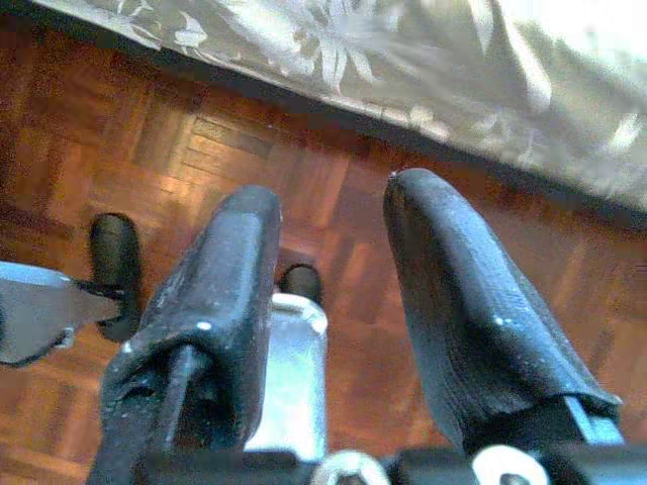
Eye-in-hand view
The spot at (242, 253) is how far from the spot at (344, 342), in millimeters?
Answer: My estimate is 651 millimeters.
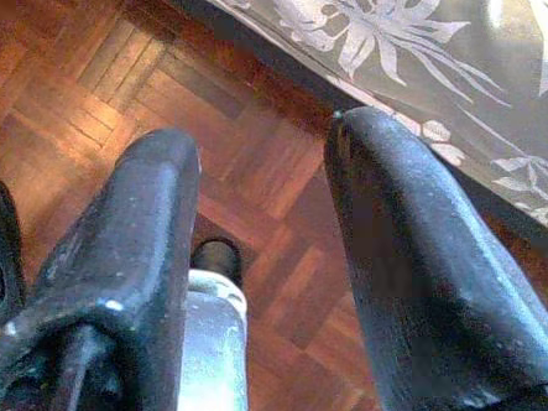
The spot at (21, 92) is how far from the spot at (436, 53), in millimeters?
Answer: My estimate is 538 millimeters.
